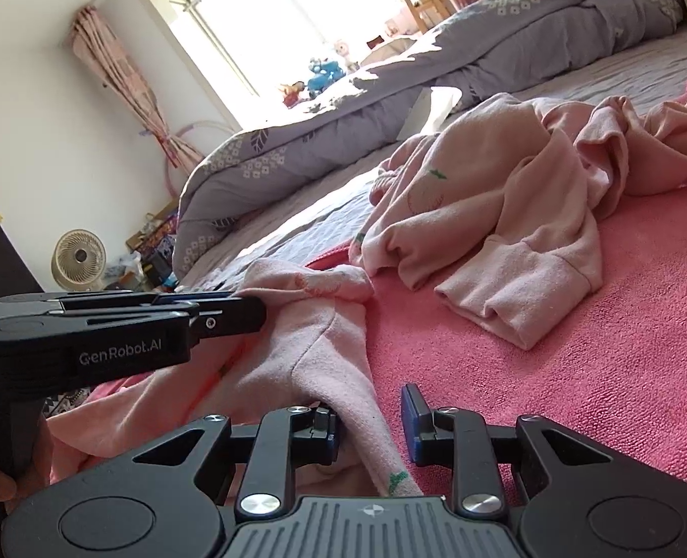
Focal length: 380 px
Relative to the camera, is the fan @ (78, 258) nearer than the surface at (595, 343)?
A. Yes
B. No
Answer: B
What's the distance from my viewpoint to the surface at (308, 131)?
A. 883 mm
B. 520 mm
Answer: A
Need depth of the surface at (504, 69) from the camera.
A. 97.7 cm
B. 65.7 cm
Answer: B
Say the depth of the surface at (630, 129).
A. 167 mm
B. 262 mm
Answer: A
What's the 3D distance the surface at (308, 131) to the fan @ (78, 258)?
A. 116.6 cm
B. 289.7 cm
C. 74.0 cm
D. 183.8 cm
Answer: A
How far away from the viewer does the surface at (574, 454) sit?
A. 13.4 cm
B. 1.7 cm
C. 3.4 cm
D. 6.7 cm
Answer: D
